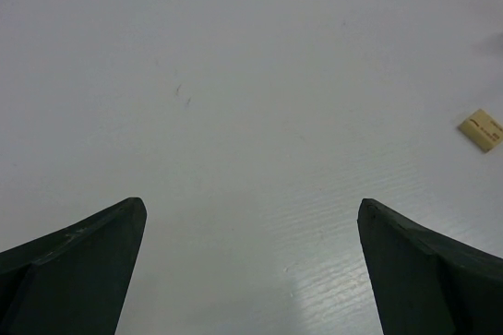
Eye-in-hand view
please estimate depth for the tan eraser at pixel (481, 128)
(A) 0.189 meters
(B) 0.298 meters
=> (B)
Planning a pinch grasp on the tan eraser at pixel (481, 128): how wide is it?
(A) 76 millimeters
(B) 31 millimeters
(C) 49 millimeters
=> (B)
